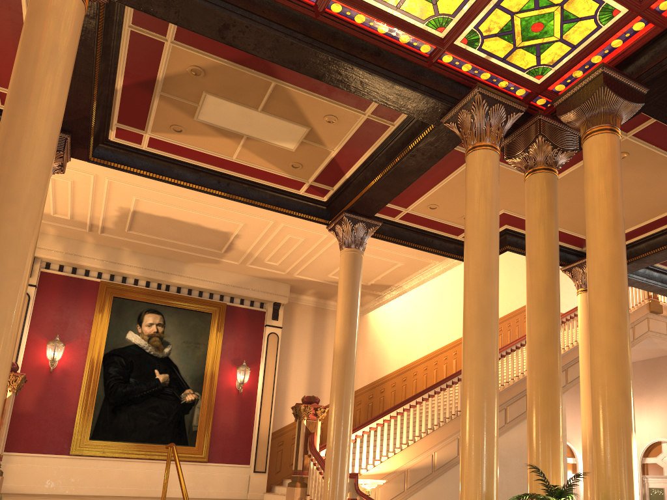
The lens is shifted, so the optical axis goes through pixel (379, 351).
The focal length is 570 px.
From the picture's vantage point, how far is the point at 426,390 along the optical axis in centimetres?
1038

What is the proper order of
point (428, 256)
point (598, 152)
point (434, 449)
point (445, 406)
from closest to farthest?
point (598, 152)
point (434, 449)
point (428, 256)
point (445, 406)

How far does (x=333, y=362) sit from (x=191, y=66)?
4142mm

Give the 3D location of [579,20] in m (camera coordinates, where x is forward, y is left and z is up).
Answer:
(5.25, -1.82, 3.06)

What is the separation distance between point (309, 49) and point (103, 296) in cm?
787

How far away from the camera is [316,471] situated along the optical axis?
8614mm

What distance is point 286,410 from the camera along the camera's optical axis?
13012 millimetres

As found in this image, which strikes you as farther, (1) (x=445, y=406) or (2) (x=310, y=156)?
(1) (x=445, y=406)

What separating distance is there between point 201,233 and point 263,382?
361 cm

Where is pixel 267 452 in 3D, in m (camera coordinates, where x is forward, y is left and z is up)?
(12.25, 2.36, -2.21)

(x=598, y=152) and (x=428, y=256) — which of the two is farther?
(x=428, y=256)

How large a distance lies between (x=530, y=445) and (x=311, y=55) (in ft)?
14.4

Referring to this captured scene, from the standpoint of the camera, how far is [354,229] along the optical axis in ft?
28.1

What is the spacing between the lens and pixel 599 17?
5206 millimetres

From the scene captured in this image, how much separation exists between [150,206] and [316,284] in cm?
428

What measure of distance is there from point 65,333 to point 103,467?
2702mm

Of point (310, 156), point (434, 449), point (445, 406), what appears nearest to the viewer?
point (310, 156)

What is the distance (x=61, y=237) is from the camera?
35.6 ft

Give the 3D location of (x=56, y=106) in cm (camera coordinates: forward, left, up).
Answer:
(396, 227, 171)

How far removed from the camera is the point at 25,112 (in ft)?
12.5

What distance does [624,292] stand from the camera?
5.14 metres

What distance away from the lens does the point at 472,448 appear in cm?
514
